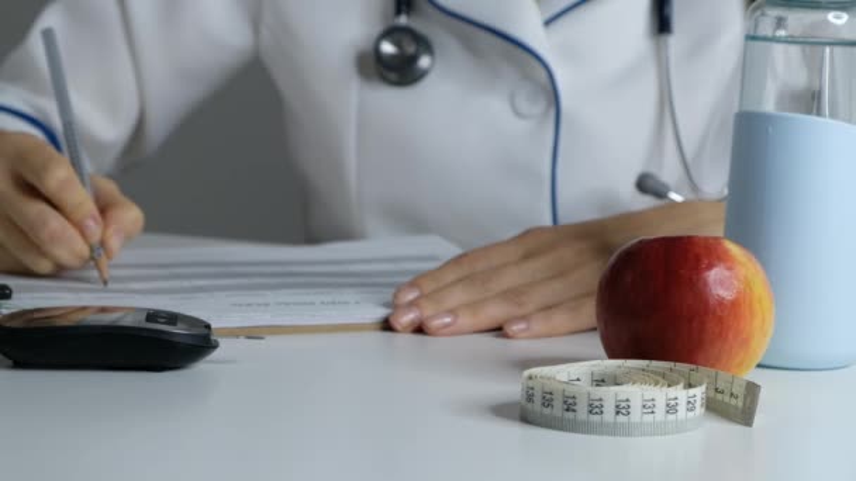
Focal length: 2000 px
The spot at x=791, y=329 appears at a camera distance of ninety-three centimetres.
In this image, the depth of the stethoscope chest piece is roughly one hundred thirty-two centimetres.
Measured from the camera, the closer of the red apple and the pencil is the red apple.
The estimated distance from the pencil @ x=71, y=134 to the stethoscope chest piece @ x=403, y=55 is twenty-six centimetres.
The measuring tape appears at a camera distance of eighty-two centimetres.
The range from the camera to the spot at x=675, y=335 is eighty-nine centimetres.
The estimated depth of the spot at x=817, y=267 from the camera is ninety-three centimetres.
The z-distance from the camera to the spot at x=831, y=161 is ninety-two centimetres.
